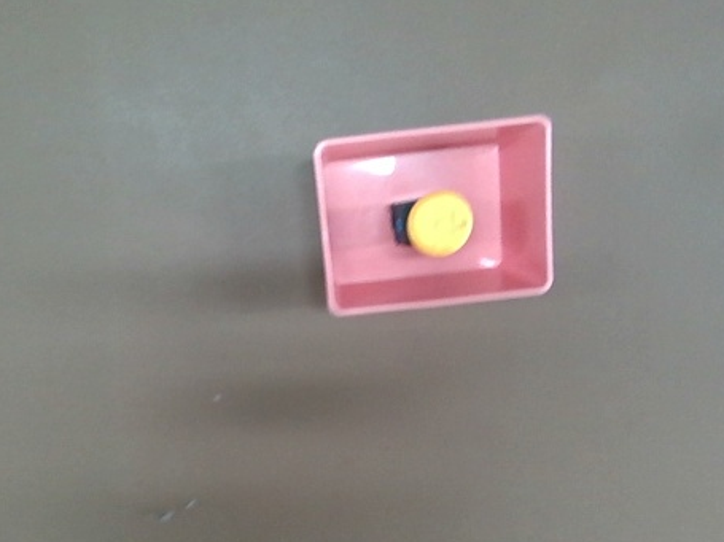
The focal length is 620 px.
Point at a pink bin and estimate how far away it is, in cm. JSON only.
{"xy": [494, 162], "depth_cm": 43.9}
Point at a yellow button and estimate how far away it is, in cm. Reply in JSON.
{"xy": [441, 220], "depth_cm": 37.1}
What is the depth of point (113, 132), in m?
0.436
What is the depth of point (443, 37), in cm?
42.1
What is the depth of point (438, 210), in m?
0.369
